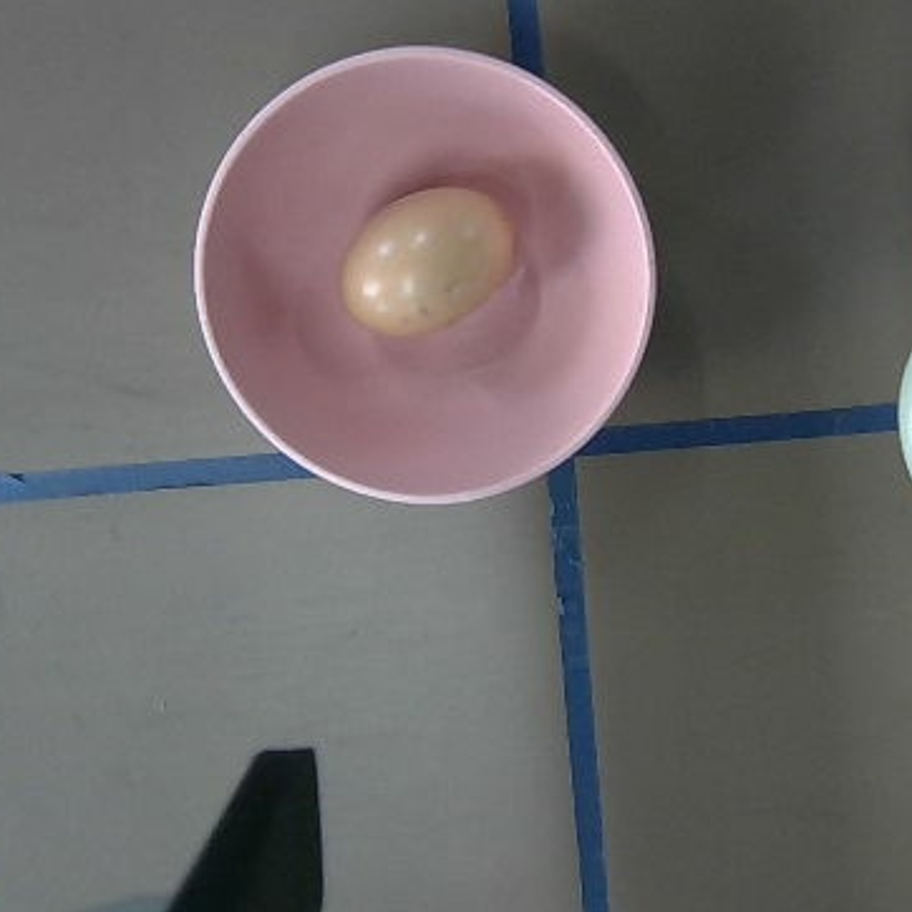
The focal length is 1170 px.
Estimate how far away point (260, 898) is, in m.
0.12
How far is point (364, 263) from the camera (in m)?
0.36
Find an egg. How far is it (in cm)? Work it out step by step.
Pixel: (432, 253)
Endpoints: (364, 323), (491, 196)
Size in the image = √((491 − 364)² + (323 − 196)²) = 180 px
True size ≈ 5.6 cm
Distance from the camera = focal length × true size ÷ size in the image = 1170 × 5.6 ÷ 180 = 36.4 cm
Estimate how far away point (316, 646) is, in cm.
42.1
